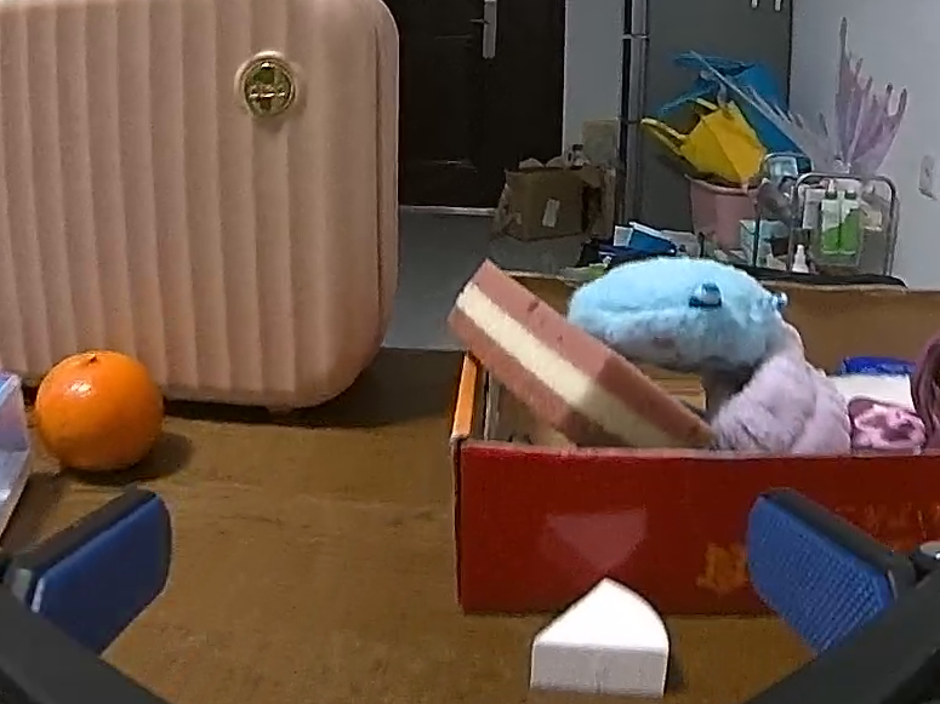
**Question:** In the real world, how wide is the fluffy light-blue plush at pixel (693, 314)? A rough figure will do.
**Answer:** 4 cm

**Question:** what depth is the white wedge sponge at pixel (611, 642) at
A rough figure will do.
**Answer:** 27 cm

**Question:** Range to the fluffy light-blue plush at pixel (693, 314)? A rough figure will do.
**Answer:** 34 cm

